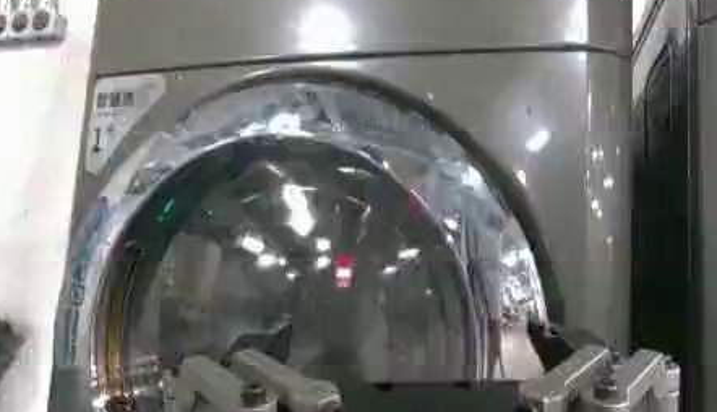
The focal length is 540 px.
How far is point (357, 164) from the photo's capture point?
1.891ft

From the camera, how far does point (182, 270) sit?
0.66 m

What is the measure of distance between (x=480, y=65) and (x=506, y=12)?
2.42 inches

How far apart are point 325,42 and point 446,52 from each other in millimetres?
139

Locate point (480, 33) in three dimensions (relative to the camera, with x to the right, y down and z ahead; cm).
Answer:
(12.7, -17.8, 54.7)

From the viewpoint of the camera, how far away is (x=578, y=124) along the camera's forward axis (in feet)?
1.69

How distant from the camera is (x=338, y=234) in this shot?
602 millimetres

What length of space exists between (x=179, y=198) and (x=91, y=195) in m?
0.12

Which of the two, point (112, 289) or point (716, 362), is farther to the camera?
point (112, 289)

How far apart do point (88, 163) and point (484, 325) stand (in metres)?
0.51

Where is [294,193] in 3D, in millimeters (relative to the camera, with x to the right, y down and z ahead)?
(-73, -14, 625)

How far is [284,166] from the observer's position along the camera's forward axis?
0.62 metres

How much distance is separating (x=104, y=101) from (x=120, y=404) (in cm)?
37.1

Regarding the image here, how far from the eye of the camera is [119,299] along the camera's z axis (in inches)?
25.78

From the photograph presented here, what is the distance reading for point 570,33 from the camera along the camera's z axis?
52.7cm

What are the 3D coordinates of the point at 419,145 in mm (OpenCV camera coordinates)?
(63, -62, 552)

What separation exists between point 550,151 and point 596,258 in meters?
0.11

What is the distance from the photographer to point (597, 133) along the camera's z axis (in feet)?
1.69

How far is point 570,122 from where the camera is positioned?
0.52 metres

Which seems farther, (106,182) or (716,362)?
(106,182)

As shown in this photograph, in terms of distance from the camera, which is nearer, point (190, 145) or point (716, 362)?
point (716, 362)
